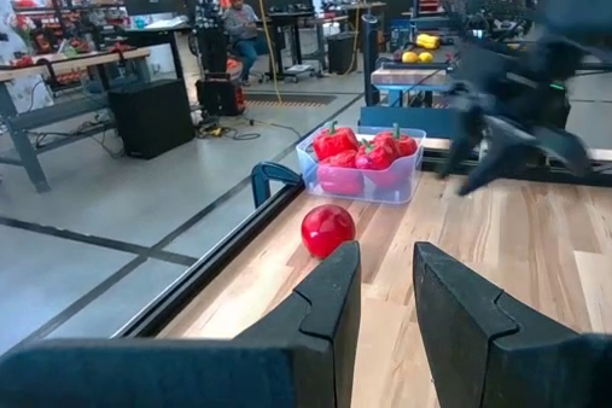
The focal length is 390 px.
Does the red tomato at (326, 225) appear on the right-hand side relative to the gripper?
A. Yes
B. No
B.
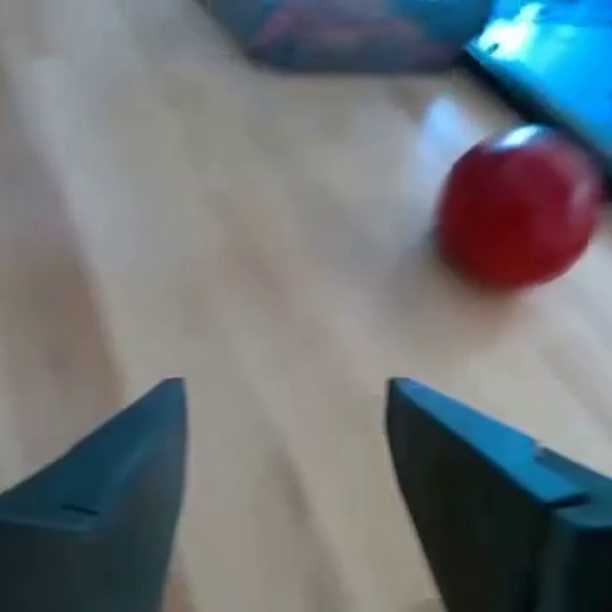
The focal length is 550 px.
Does the glossy red tomato appear on the right-hand side relative to the gripper?
A. No
B. Yes
B.
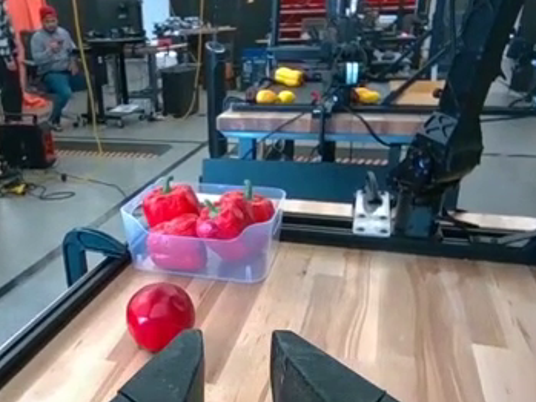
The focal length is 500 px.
Does the red tomato at (160, 316) appear on the right-hand side relative to the gripper?
A. No
B. Yes
A.
